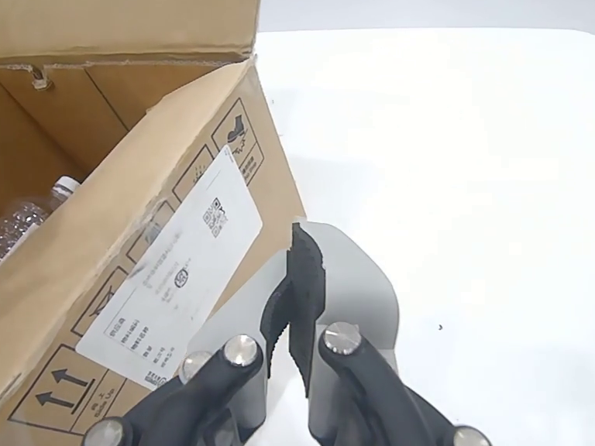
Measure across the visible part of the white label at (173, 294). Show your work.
Real span ≈ 12.8 cm
Edge pixels: (116, 371), (249, 192)
Span in the image = √((249 − 116)² + (371 − 192)²) = 223 px
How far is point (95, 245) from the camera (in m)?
0.170
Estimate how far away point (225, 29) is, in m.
0.216
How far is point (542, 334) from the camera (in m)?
0.245
